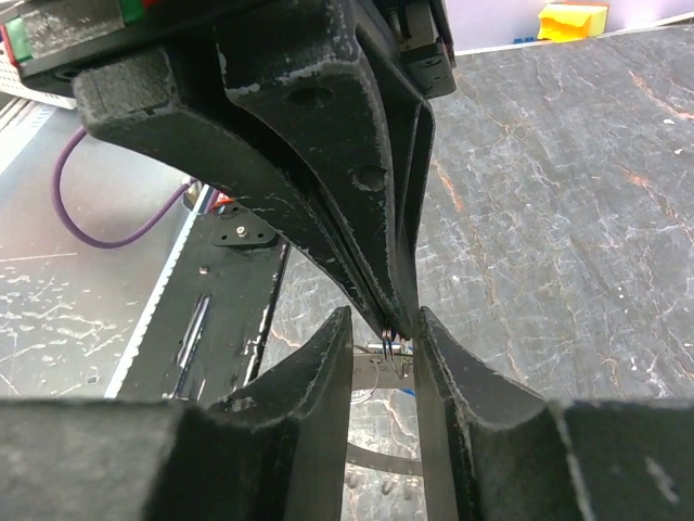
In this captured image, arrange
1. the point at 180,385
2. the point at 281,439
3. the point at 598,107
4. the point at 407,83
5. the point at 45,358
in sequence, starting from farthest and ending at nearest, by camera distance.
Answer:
1. the point at 598,107
2. the point at 45,358
3. the point at 180,385
4. the point at 407,83
5. the point at 281,439

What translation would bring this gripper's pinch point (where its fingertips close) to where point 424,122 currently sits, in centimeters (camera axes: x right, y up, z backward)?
(1.4, 6.3, -0.4)

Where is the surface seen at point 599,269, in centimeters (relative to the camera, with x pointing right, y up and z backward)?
(20.8, -0.8, -36.8)

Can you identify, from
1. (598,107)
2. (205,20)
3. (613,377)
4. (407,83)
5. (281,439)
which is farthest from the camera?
(598,107)

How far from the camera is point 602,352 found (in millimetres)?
326

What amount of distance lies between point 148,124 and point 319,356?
5.5 centimetres

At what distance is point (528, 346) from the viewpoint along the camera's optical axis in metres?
0.34

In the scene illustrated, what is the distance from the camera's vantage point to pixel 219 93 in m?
0.09

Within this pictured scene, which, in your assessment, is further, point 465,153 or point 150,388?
point 465,153

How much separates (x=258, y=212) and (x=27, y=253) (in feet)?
1.83

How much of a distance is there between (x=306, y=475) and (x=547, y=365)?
31.2 centimetres

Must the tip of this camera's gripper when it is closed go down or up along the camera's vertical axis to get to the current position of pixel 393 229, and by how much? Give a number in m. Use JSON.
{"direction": "up", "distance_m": 0.026}

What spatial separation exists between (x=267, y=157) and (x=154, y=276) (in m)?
0.43

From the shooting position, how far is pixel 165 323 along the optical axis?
0.44 m

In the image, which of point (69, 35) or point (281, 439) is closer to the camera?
point (281, 439)

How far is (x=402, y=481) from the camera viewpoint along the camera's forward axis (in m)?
0.31

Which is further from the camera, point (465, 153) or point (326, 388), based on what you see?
point (465, 153)

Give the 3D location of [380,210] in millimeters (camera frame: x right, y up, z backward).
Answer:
(9, 13, -118)

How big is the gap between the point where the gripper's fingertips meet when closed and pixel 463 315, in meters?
0.24

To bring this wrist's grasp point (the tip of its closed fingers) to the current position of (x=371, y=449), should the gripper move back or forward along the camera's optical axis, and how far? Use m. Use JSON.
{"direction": "forward", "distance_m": 0.179}

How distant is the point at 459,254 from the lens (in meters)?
0.41

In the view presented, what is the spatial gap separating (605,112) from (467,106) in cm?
15.1

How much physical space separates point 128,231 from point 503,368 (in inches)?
17.01

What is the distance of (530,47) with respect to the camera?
592mm

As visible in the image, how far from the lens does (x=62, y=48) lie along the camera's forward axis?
0.268 feet

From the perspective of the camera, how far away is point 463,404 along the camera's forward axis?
0.238ft

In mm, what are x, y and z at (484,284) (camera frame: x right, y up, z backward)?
(117, -21, -388)
